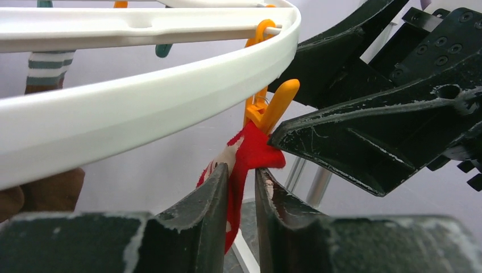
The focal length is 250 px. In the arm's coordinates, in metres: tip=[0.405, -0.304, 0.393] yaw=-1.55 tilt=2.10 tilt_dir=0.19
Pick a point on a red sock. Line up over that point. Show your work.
Red sock: at (256, 151)
Going straight down, the gripper lands at: (241, 168)
Gap right in the picture ≈ 0.004 m
Gap up in the picture ≈ -0.011 m (measured in the arm's xy plane; from this camera angle, the point appears above the landing spot)
Picture right, in the arm's axes = (cos(yaw), sin(yaw)) = (cos(-1.55), sin(-1.55)) = (0.021, -1.000)
Picture up, in the arm's axes = (-sin(yaw), cos(yaw)) = (1.000, 0.021)
Move = gap right × picture right + gap up × picture up = 0.004 × (0.021, -1.000) + (-0.011) × (1.000, 0.021) = (-0.011, -0.004) m
Goal = tip + move = (0.405, -0.304) + (-0.011, -0.004) = (0.394, -0.308) m
Distance to move = √((-0.011)² + (-0.004)²) = 0.012 m
Lined up to begin with (within 0.02 m)? 0.012 < 0.02, so yes
